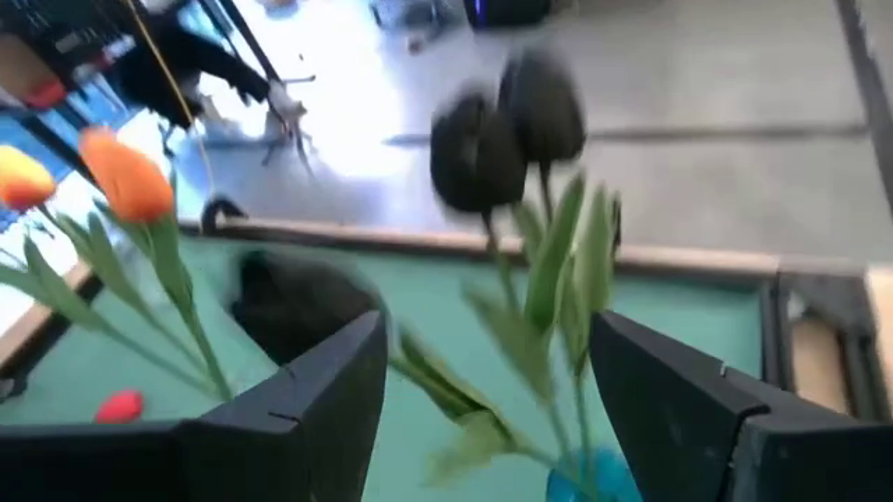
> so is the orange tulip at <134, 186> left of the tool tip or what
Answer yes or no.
Yes.
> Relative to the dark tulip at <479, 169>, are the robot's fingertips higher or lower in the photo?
In the photo, the robot's fingertips appear lower than the dark tulip at <479, 169>.
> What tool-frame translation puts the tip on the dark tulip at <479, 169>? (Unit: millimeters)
2 millimeters to the left, 26 millimeters up and 67 millimeters forward to reach the dark tulip at <479, 169>.
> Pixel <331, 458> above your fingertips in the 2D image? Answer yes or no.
No.
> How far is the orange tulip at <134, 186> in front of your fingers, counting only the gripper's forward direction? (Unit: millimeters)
146 millimeters from the fingertips.
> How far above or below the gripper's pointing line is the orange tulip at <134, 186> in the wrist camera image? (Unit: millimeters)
The orange tulip at <134, 186> is 3 millimeters up.
